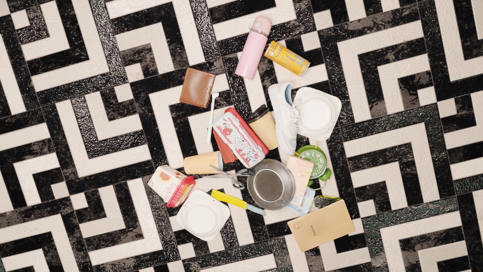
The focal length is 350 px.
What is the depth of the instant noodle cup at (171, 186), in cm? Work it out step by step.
Edge pixels: (152, 174), (187, 196)
Physical size across the line of sight ≈ 14.3 cm
Apparent size = √((187 - 152)² + (196 - 174)²) = 41 px
Distance = focal length × physical size / apparent size = 350 × 14.3 / 41 = 122.1 cm
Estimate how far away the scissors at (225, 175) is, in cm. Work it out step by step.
Edge pixels: (205, 176), (244, 189)
Physical size across the line of sight ≈ 13.9 cm
Apparent size = √((244 - 205)² + (189 - 176)²) = 41 px
Distance = focal length × physical size / apparent size = 350 × 13.9 / 41 = 118.7 cm
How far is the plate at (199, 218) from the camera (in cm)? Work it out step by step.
Edge pixels: (183, 203), (221, 228)
Physical size across the line of sight ≈ 16.2 cm
Apparent size = √((221 - 183)² + (228 - 203)²) = 45 px
Distance = focal length × physical size / apparent size = 350 × 16.2 / 45 = 126.0 cm
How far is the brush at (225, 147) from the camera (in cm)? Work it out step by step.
Edge pixels: (213, 128), (235, 160)
Physical size across the line of sight ≈ 13.2 cm
Apparent size = √((235 - 213)² + (160 - 128)²) = 39 px
Distance = focal length × physical size / apparent size = 350 × 13.2 / 39 = 118.5 cm
